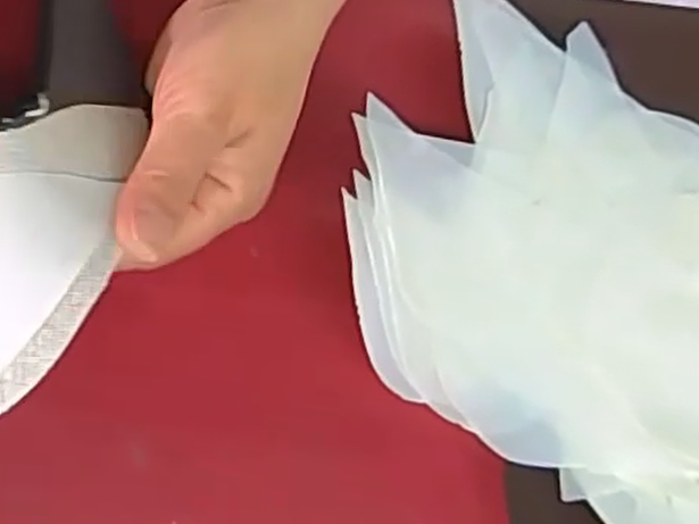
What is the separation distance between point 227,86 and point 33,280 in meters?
0.086

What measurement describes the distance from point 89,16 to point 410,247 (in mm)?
145

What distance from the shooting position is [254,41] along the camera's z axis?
0.269 meters

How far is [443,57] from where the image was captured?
0.372m

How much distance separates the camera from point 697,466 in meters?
0.388

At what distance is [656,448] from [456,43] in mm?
174

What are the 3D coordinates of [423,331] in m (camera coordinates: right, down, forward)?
(0.023, 0.024, 0.336)

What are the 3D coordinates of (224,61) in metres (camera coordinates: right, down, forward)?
(-0.039, -0.063, 0.265)

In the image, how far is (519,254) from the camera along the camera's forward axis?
37.4cm

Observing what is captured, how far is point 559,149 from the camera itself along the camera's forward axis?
1.303ft

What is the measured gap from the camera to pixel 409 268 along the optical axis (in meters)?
0.330

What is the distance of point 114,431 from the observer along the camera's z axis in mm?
309

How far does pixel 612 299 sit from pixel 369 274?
0.419 ft

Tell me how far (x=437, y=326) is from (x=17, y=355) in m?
0.165

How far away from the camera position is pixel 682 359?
40.3 centimetres

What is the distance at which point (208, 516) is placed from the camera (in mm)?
312

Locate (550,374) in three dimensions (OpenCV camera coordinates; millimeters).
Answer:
(71, 41, 372)
